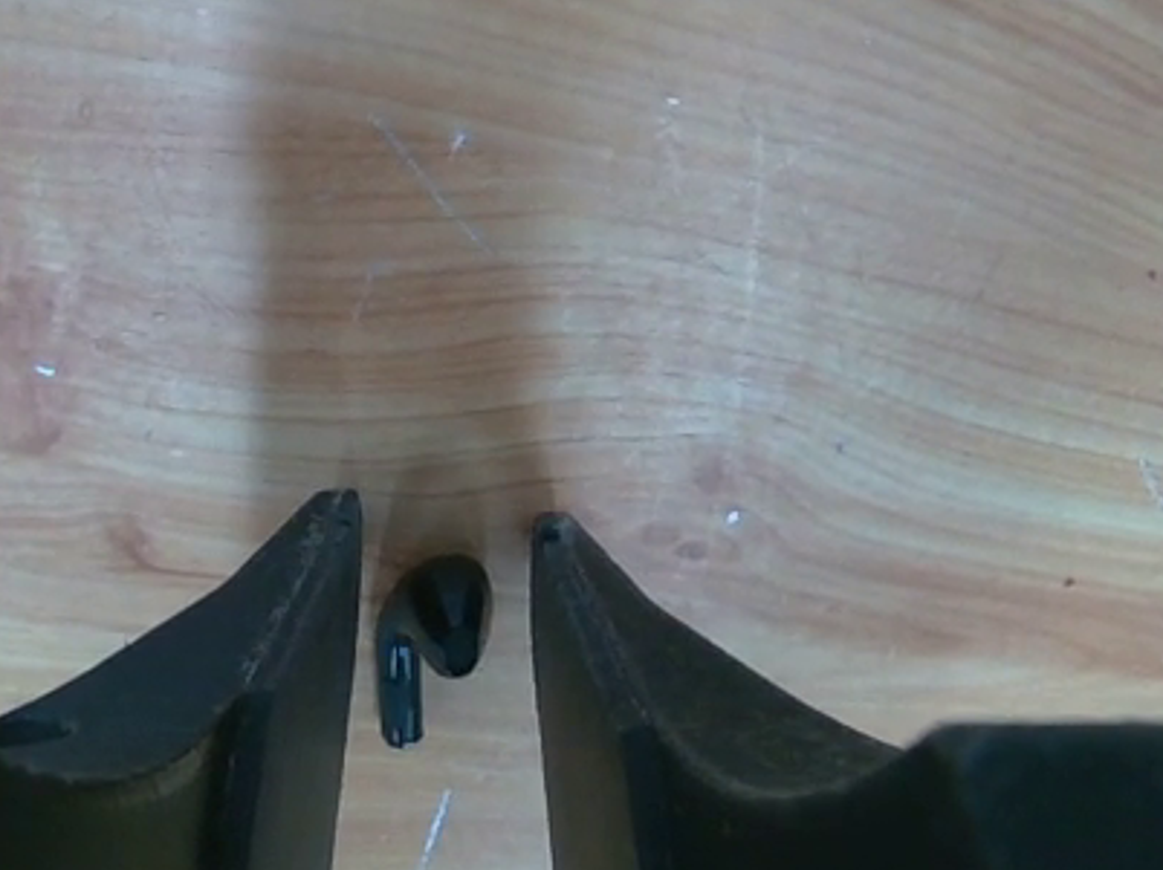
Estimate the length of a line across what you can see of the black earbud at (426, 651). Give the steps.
Actual size ≈ 1.5 cm
Edges: (377, 651), (481, 651)
Apparent size = 481 - 377 = 104 px
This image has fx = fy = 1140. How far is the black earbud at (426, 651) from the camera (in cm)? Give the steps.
Distance = focal length · actual size / apparent size = 1140 · 1.5 / 104 = 16.4 cm
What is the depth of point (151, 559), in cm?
15.3
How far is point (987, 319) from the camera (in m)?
0.144
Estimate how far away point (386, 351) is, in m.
0.143
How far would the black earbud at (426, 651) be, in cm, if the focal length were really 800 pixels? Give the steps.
Distance = focal length · actual size / apparent size = 800 · 1.5 / 104 = 11.5 cm
